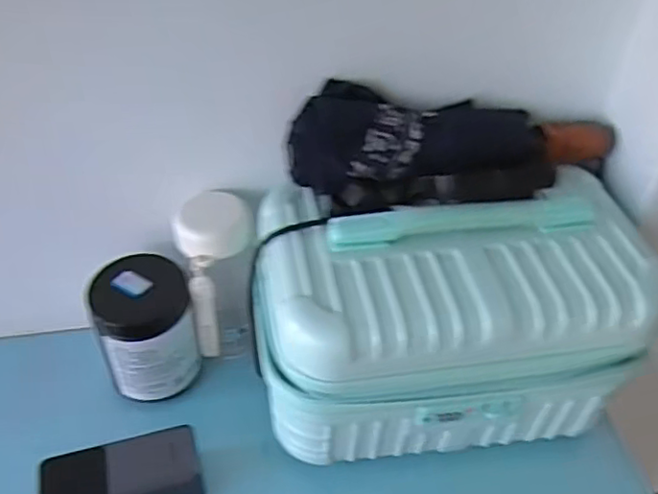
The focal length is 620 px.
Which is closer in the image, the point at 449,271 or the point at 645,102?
the point at 449,271

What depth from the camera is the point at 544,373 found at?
48.7 centimetres

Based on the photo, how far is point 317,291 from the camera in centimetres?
45.9

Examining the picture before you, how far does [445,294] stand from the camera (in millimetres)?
465

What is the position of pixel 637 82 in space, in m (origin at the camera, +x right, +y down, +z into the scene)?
(0.278, -0.148, 0.574)

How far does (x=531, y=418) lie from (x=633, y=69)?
0.33 meters

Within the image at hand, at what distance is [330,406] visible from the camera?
468mm

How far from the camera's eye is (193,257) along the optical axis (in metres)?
0.55

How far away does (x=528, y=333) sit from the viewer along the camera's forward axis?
457 mm

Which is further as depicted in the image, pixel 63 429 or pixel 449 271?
pixel 63 429

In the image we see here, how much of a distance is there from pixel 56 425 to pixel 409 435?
83.0 cm

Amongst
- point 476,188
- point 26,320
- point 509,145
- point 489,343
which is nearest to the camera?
point 489,343

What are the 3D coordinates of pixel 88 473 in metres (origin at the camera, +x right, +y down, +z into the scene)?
(-0.197, 0.186, 0.501)

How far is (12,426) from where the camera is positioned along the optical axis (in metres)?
1.06

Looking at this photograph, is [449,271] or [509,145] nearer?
[449,271]

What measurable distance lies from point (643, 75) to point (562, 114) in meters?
0.09

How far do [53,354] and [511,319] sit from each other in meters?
0.91

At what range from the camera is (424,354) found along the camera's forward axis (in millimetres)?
449

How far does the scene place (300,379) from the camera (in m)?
0.47

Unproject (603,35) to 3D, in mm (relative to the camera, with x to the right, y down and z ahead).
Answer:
(256, -198, 593)

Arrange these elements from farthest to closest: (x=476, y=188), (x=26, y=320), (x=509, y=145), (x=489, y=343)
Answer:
(x=26, y=320) → (x=509, y=145) → (x=476, y=188) → (x=489, y=343)

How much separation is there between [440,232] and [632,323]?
157mm

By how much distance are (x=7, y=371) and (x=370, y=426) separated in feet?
2.60
